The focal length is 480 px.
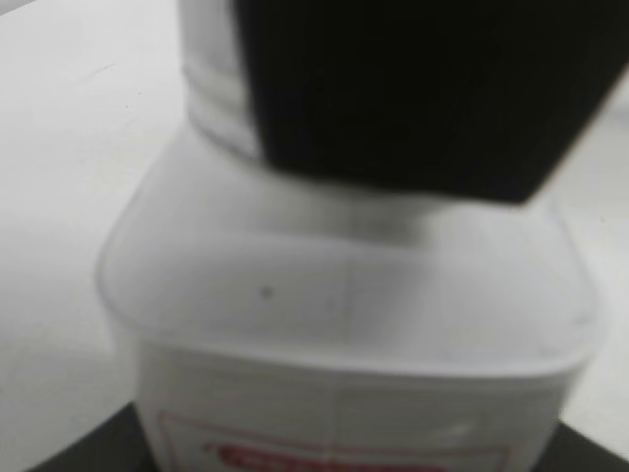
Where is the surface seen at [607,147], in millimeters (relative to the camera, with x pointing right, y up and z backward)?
(151, 38, -252)

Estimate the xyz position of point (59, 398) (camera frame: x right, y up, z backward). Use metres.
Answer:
(-0.071, -0.050, -0.135)

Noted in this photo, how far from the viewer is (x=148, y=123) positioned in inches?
10.47

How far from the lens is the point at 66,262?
17.9 centimetres

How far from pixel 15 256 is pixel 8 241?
11mm

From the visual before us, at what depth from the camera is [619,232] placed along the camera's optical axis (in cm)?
19.7

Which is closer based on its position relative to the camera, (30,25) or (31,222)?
(31,222)

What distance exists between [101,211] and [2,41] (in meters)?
0.25

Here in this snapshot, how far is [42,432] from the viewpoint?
0.419 ft

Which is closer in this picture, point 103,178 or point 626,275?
point 626,275

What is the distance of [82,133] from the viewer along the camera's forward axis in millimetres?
256

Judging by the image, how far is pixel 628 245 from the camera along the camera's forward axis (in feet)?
0.63

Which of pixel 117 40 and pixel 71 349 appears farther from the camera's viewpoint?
pixel 117 40

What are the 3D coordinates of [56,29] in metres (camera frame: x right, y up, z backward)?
(-0.204, 0.150, -0.386)

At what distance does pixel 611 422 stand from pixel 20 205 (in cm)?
22.7

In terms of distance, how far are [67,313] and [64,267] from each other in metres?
0.02

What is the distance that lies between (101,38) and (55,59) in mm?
45

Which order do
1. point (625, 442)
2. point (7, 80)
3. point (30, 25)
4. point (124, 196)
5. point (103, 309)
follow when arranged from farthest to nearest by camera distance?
point (30, 25) → point (7, 80) → point (124, 196) → point (103, 309) → point (625, 442)

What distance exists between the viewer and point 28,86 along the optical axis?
30.3cm

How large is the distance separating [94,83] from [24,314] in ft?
0.63

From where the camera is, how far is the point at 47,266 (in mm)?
177

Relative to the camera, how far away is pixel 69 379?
0.14 m

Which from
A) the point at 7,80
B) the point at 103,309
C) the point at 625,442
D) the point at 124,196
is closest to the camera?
the point at 625,442
